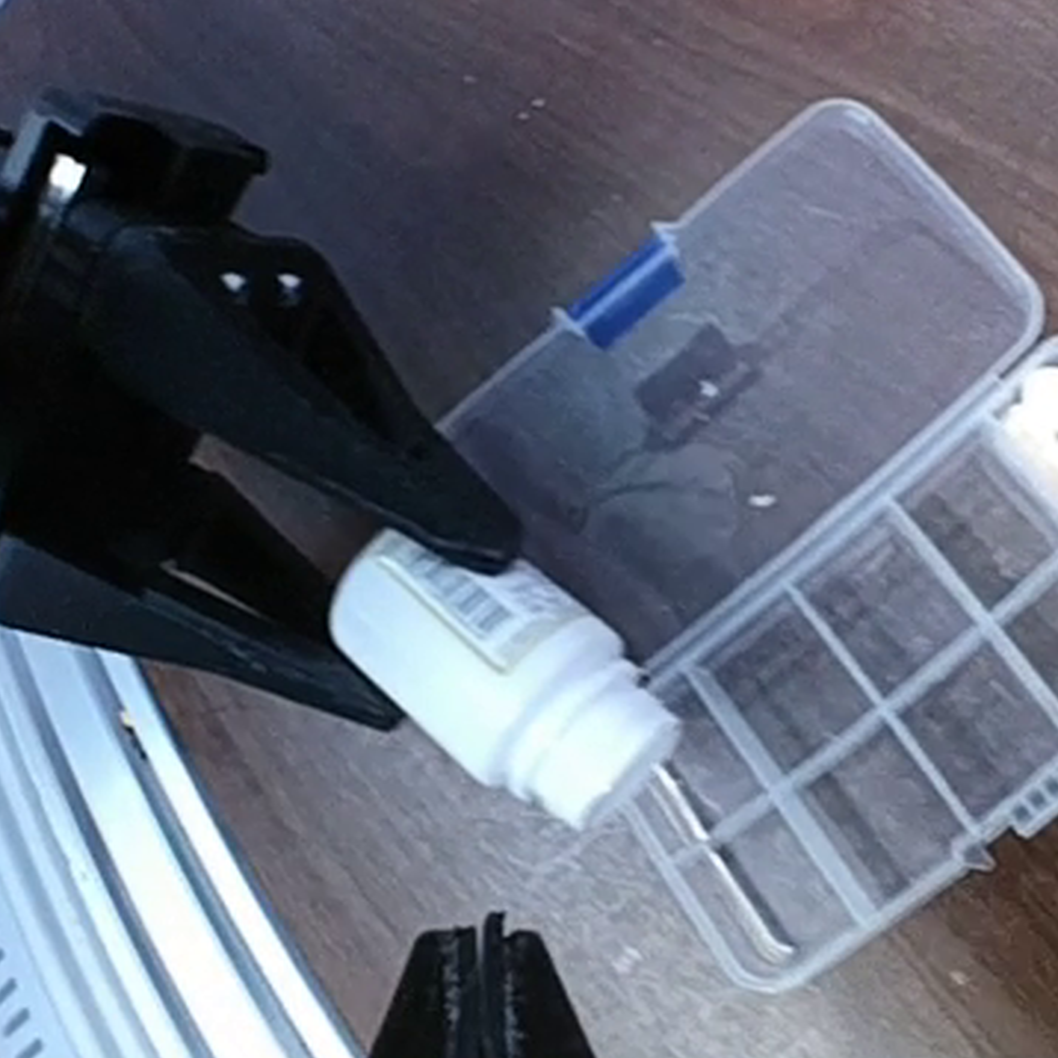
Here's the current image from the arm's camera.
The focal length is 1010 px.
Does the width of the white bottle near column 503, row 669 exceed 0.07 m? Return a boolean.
False
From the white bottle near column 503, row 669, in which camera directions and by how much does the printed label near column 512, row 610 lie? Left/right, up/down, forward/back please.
Right: 0.002 m, up: 0.008 m and forward: 0.006 m
